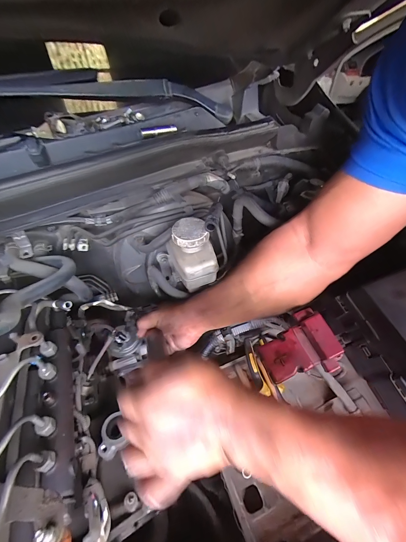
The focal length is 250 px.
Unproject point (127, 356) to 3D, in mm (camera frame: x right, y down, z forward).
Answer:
(-152, 174, 506)

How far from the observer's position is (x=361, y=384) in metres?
0.415

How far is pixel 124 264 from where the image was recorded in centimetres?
48.7

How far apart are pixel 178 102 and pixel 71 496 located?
0.573 m

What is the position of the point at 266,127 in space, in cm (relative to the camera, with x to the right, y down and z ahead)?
(11.5, -25.9, 45.2)

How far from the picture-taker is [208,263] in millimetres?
380

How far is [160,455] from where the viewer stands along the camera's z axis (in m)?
0.209

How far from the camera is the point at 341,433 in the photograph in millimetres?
181

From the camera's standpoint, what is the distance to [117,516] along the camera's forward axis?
313 millimetres

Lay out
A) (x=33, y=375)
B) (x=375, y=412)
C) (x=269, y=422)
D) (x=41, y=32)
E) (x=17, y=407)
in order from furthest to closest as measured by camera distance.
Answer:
1. (x=375, y=412)
2. (x=33, y=375)
3. (x=17, y=407)
4. (x=41, y=32)
5. (x=269, y=422)

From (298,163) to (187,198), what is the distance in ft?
0.842

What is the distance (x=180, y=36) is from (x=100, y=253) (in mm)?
408

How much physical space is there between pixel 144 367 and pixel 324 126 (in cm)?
54.3

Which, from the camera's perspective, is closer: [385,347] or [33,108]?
[385,347]

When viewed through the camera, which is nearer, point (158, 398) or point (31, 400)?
point (158, 398)

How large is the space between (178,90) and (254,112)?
0.150 m

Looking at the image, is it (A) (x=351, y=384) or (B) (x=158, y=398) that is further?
(A) (x=351, y=384)

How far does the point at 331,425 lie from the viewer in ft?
0.618

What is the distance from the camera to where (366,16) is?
326 mm

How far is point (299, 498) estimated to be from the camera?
17.8 cm

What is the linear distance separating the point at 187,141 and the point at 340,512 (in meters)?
0.440

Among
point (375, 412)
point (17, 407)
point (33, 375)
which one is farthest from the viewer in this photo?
point (375, 412)

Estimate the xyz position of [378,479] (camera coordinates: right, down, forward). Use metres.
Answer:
(0.108, 0.129, 0.155)
